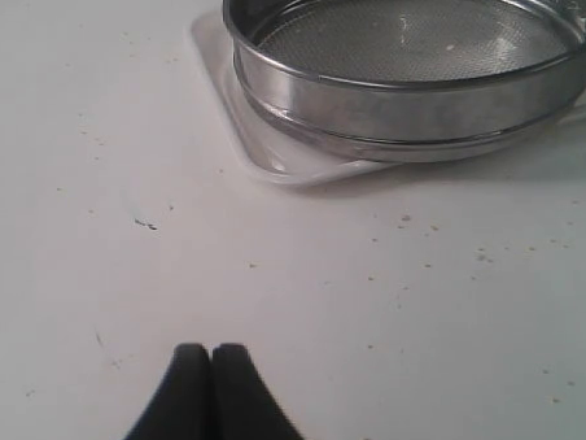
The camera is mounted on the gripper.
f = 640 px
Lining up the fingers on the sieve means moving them 0.120 m right and 0.031 m up.
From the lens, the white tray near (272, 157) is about 0.351 m away.
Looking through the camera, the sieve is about 0.404 m away.
